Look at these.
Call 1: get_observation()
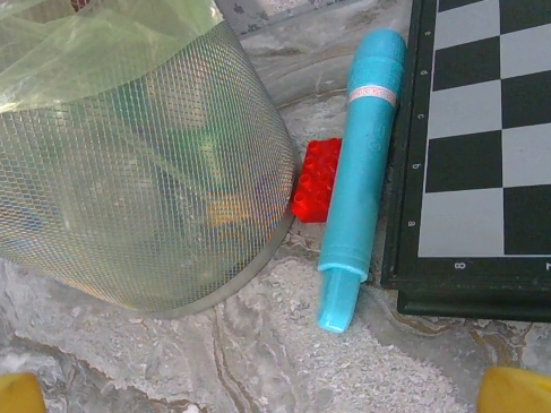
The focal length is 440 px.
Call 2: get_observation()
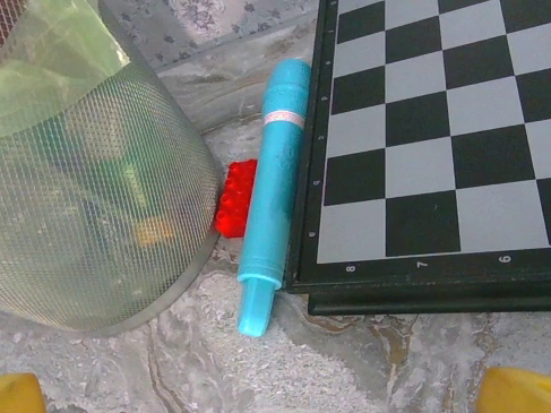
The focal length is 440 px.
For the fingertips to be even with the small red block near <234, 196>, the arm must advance 26 centimeters.
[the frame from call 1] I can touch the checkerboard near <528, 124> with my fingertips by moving 15 centimeters to the right, 2 centimeters up and 17 centimeters forward.
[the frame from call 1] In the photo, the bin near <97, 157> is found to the left of the gripper.
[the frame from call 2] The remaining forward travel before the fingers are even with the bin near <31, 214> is 16 centimeters.
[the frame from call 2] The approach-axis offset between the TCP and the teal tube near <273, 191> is 23 centimeters.
